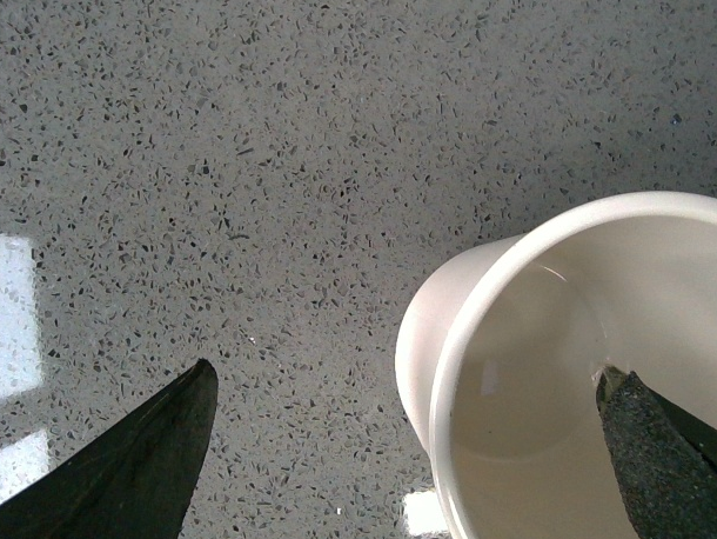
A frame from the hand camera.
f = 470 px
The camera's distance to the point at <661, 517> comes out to 0.080 m.
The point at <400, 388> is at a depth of 0.156 m.
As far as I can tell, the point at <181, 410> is 0.083 m from the camera.
